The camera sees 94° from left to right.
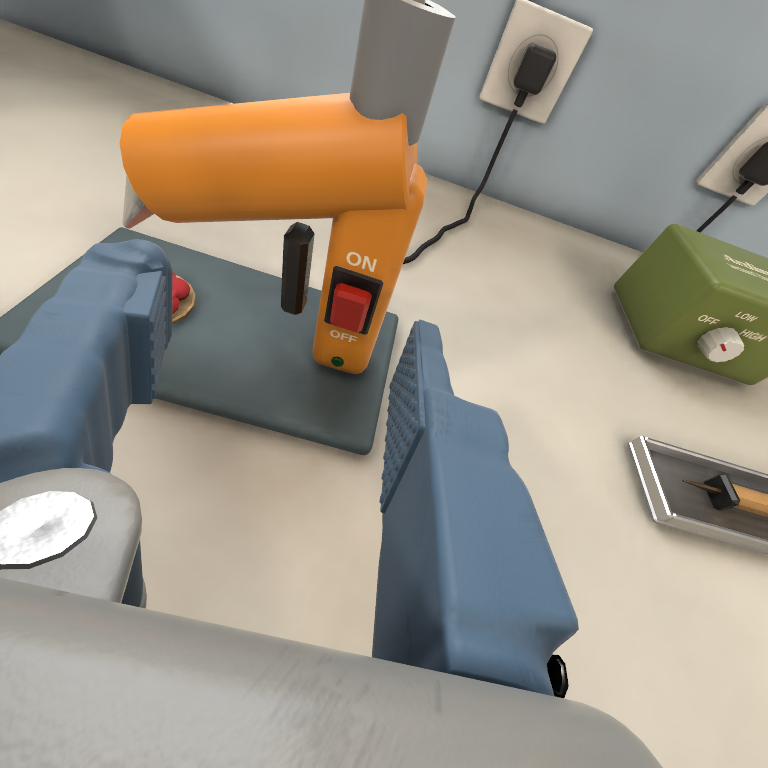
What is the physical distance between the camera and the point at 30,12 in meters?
0.424

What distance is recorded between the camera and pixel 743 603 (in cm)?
21.3

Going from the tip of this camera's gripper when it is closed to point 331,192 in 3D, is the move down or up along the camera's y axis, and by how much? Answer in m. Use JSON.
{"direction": "up", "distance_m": 0.060}

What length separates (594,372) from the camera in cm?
31.2

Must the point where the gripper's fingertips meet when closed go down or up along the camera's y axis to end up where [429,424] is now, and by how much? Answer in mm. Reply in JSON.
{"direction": "down", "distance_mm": 21}

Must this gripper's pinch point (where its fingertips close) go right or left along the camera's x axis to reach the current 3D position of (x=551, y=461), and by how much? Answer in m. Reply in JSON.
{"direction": "right", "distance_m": 0.106}

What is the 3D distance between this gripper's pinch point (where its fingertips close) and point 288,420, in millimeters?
84

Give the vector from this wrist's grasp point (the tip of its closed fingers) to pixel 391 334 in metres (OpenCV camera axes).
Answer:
(-0.001, -0.023, 0.113)

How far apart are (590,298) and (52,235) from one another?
47.8 centimetres

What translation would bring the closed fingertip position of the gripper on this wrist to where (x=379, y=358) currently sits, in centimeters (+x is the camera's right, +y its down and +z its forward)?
(-1.0, -0.5, 9.5)

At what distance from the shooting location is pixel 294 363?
0.717ft

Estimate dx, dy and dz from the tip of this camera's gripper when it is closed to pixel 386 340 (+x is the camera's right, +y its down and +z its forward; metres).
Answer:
(-0.005, -0.018, 0.108)

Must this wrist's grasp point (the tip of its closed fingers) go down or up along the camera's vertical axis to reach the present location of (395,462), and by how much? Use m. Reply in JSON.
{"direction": "down", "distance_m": 0.032}

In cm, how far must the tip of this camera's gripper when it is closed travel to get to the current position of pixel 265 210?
8.1

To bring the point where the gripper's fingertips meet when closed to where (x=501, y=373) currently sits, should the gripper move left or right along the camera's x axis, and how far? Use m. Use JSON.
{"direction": "right", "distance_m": 0.086}

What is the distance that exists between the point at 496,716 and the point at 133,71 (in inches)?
25.97

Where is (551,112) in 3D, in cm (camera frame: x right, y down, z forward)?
(19.6, -31.8, 41.7)

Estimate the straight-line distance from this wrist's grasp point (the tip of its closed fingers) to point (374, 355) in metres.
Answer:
0.097

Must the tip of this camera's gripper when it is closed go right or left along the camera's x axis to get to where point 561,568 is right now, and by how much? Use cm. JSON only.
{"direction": "right", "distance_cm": 9.1}

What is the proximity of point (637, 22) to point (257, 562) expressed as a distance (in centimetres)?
57.2
